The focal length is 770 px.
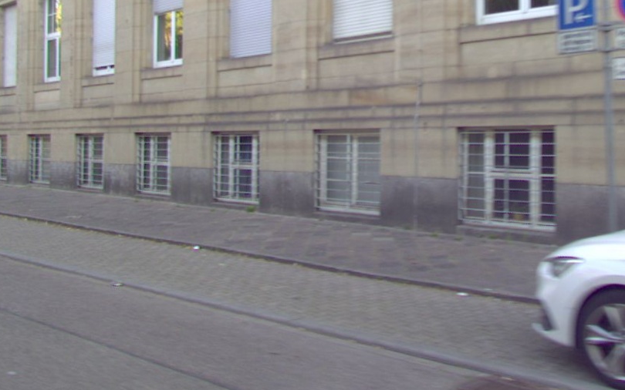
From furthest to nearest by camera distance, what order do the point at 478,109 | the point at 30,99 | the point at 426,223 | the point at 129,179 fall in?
the point at 30,99, the point at 129,179, the point at 426,223, the point at 478,109

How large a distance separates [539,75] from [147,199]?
34.9 ft

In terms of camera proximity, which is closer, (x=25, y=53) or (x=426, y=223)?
(x=426, y=223)

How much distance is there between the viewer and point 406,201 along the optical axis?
11966 mm

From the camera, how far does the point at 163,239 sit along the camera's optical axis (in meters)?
12.4

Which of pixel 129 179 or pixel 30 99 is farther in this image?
pixel 30 99

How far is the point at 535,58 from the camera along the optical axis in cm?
1035

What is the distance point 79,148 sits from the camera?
69.8 ft

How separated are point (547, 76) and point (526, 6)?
331cm

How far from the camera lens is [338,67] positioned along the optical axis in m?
13.4

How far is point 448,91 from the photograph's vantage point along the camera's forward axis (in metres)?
11.3

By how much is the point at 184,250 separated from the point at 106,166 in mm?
9217

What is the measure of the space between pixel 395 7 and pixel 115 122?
31.1ft

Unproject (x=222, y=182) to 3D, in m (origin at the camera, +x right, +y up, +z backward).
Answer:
(-1.86, 0.27, -16.51)

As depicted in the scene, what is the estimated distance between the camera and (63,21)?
71.5 feet

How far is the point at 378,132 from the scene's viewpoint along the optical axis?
1270cm

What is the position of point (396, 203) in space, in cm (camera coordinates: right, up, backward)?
(135, -13, -1212)

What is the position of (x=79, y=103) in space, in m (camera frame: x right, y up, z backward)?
(-6.25, 2.43, -21.37)

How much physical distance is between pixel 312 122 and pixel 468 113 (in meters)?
3.47

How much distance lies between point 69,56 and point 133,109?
4.12m

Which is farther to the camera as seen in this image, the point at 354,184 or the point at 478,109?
the point at 354,184

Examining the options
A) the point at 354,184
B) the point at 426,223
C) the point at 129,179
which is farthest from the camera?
the point at 129,179

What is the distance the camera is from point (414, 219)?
11.9 meters
